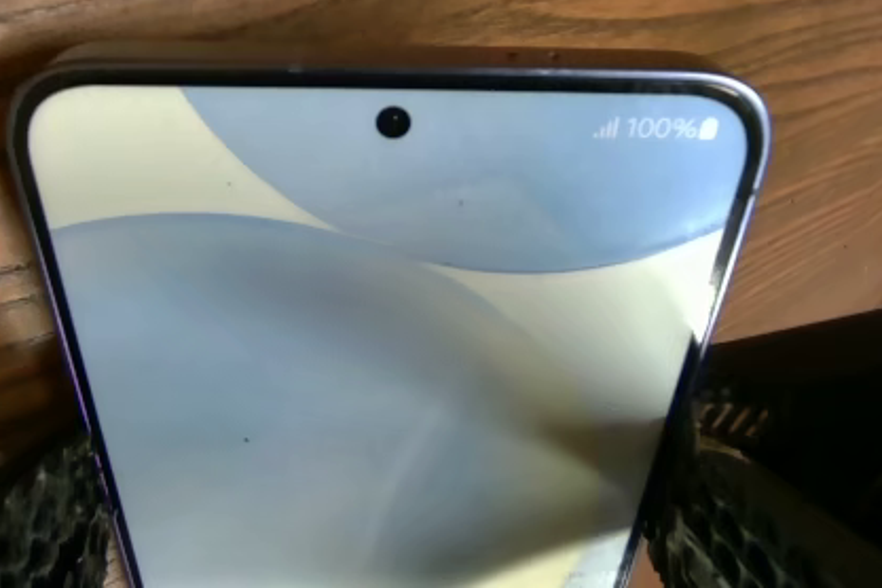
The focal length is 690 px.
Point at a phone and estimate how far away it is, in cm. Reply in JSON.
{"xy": [396, 314], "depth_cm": 7.9}
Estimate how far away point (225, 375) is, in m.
0.082
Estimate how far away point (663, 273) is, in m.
0.079
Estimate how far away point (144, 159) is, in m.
0.070
